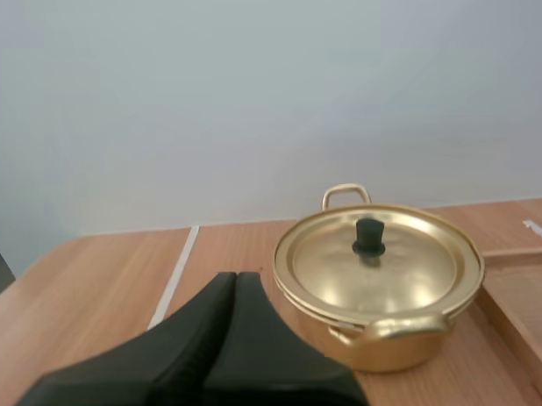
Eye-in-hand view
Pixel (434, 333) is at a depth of 19.7cm.
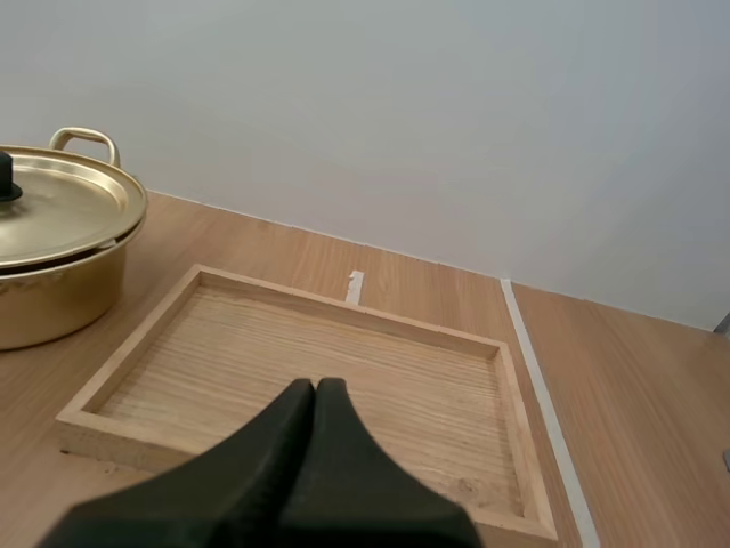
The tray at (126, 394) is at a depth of 25.6cm.
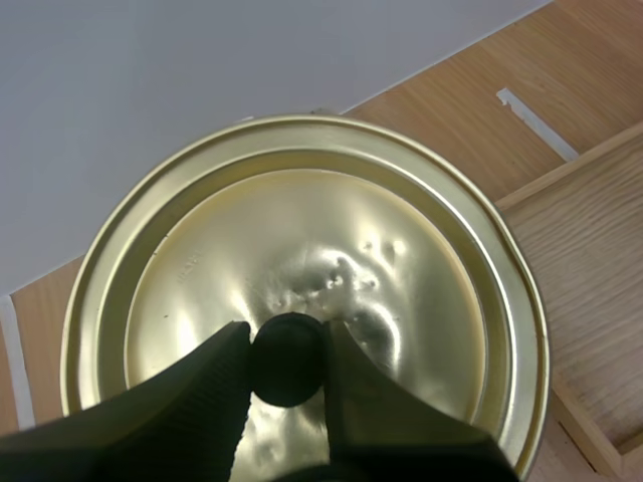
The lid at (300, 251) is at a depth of 14.7cm.
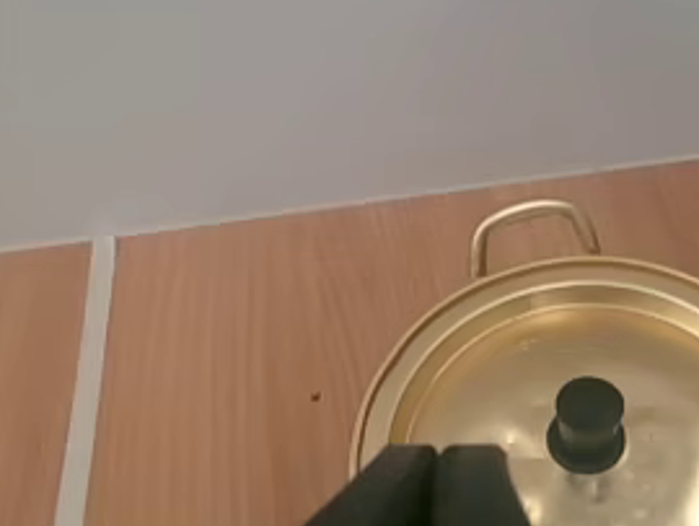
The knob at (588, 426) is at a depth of 32.5cm.
